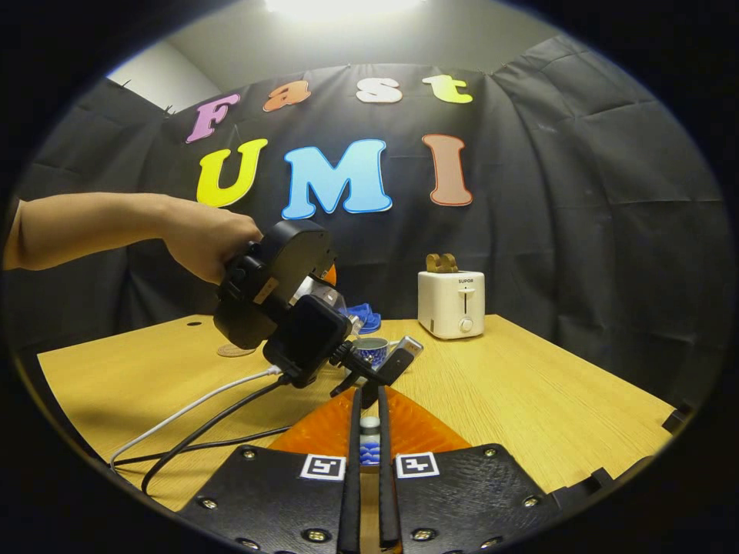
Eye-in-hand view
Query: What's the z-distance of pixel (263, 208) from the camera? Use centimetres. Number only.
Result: 73.1
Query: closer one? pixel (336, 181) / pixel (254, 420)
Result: pixel (254, 420)
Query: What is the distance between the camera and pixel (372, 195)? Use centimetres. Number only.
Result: 72.6
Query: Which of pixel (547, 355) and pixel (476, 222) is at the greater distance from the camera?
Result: pixel (476, 222)
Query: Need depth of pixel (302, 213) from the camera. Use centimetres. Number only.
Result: 72.9
